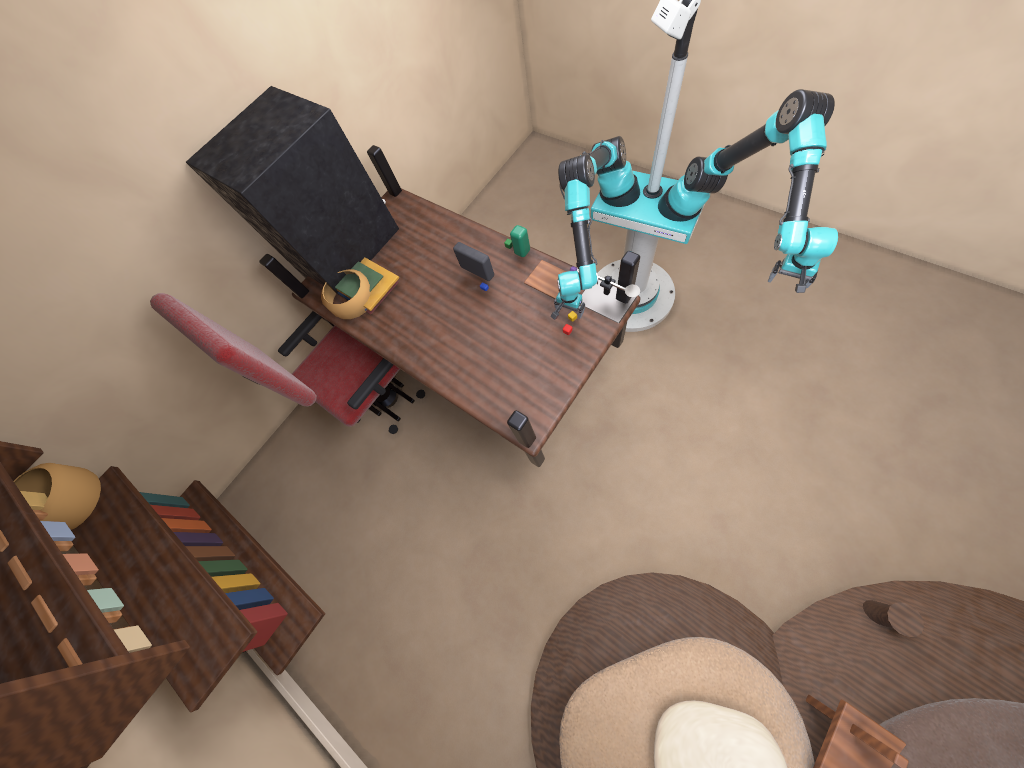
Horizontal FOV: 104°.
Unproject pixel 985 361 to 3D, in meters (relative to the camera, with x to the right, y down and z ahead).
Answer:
(2.549, -0.121, 2.147)

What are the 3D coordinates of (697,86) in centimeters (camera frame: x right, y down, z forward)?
(109.8, -176.2, 236.2)

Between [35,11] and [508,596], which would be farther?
[508,596]

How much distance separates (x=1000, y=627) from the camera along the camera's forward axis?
1.60 m

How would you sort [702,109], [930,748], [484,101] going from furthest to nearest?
[484,101] > [702,109] > [930,748]

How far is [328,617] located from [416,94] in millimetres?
3001

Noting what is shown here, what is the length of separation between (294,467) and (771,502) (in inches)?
109.85

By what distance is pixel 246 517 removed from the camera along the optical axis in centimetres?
249.4

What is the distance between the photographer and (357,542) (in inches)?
91.58

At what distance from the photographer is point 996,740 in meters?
1.22

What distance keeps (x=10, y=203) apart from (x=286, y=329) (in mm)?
1145

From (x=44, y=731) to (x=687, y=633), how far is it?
2065mm

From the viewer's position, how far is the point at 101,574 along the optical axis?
1.63 meters

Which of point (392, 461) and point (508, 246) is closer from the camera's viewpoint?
point (508, 246)

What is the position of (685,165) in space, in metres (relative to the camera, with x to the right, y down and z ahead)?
(1.226, -1.543, 2.817)

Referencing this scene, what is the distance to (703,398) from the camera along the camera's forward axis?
231.5 cm

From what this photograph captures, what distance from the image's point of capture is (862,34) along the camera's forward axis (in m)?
1.80

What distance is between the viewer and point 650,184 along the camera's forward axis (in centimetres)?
183.8

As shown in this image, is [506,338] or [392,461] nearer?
[506,338]

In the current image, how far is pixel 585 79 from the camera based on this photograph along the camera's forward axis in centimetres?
273.3

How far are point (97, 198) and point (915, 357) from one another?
3.86 m

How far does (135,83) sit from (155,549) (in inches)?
68.89

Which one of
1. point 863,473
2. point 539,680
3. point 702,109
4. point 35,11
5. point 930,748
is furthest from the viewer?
point 702,109
